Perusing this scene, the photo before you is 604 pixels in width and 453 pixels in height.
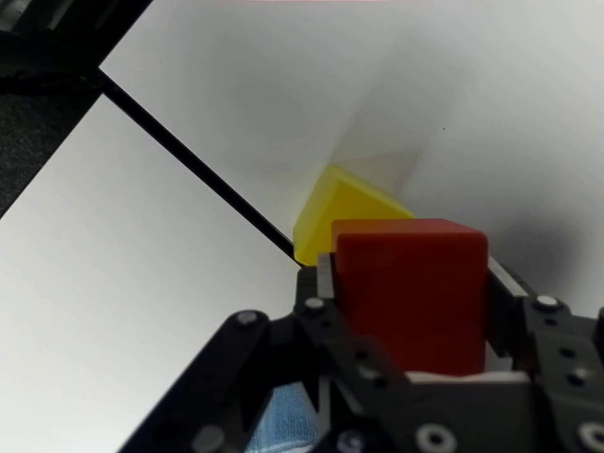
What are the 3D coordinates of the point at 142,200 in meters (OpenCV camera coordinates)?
(-0.098, -0.016, 0.270)

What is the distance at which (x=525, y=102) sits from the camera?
0.839 ft

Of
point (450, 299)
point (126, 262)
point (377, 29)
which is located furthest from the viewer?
point (126, 262)

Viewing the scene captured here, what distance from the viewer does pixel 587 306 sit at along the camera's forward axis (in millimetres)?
298

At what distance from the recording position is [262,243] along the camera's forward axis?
11.03 inches

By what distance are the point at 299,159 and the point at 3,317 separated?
0.222 meters

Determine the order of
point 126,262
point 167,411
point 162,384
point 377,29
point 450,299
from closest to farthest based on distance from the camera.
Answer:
point 167,411 < point 450,299 < point 377,29 < point 126,262 < point 162,384

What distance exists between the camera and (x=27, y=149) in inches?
39.79

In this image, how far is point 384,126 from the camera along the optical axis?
258 mm

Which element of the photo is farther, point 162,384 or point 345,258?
point 162,384

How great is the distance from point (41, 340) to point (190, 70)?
0.677ft

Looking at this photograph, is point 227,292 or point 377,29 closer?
point 377,29

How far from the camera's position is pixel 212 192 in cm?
27.0

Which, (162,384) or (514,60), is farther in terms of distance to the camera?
(162,384)

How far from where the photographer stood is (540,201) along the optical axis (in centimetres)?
27.4

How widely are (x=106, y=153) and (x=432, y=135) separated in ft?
0.645

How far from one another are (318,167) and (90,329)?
18.9 cm

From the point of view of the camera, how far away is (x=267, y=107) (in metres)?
0.254

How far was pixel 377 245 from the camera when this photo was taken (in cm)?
14.7

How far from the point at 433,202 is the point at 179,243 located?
0.542 ft

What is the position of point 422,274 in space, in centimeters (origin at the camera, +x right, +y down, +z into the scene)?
(4.2, 1.6, 14.7)

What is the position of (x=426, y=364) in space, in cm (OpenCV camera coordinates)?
(4.3, 4.8, 14.9)

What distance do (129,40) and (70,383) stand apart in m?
0.233
